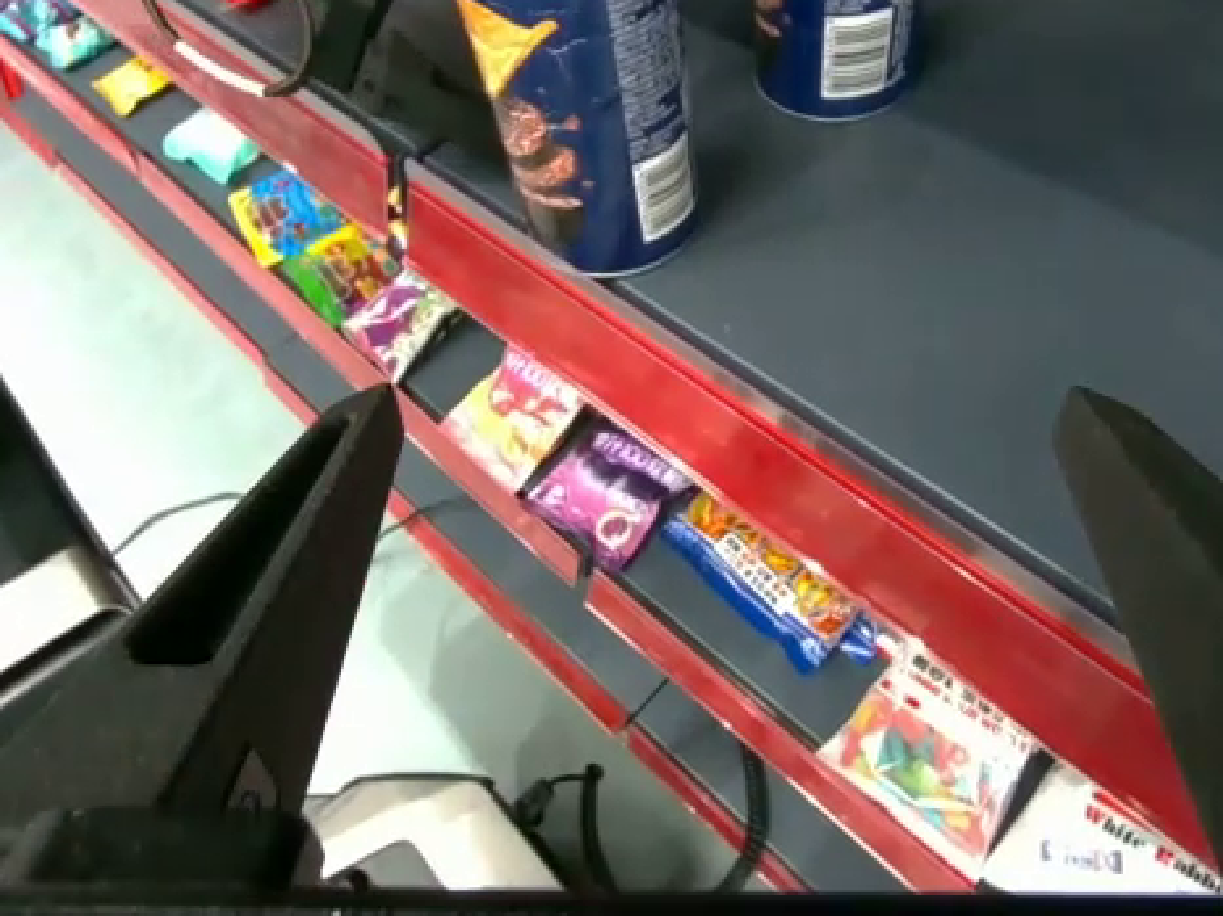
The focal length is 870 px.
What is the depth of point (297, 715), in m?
0.090
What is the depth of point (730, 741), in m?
1.003
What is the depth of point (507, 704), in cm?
117.3
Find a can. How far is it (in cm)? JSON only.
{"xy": [576, 32], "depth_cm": 23.0}
